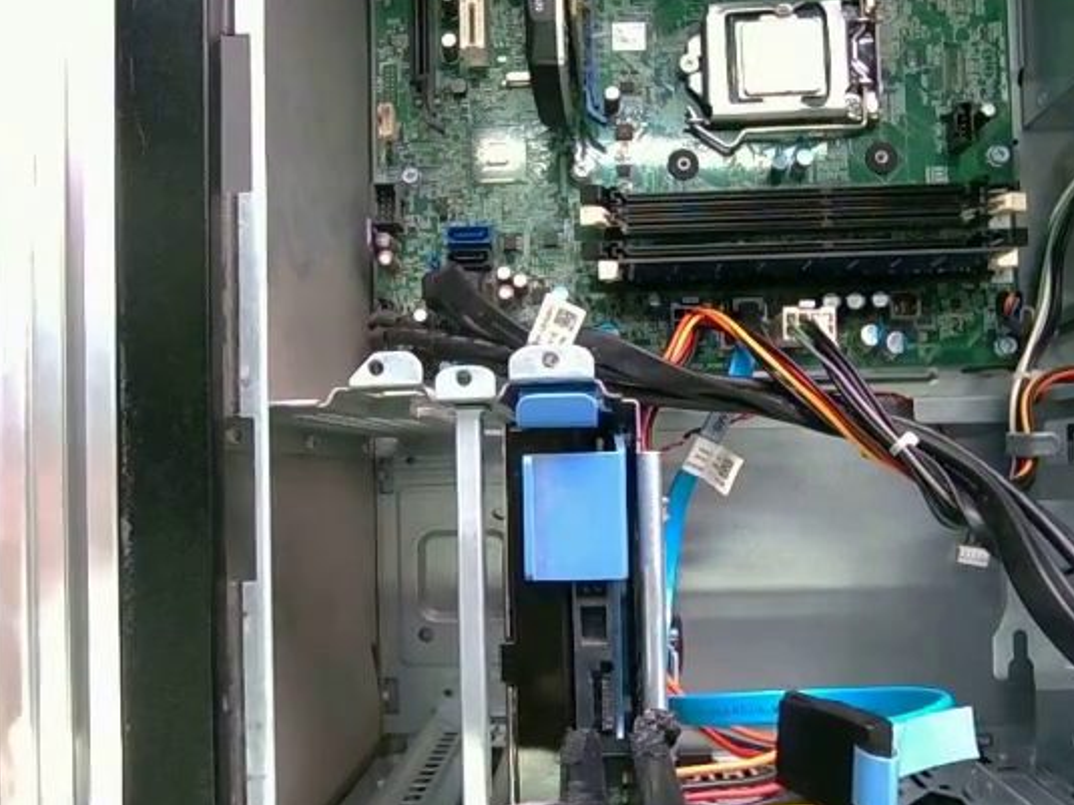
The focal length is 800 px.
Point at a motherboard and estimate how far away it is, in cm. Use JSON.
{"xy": [773, 143], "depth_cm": 30.2}
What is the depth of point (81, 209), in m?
0.33
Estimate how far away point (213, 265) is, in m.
0.15
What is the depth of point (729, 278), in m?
0.29
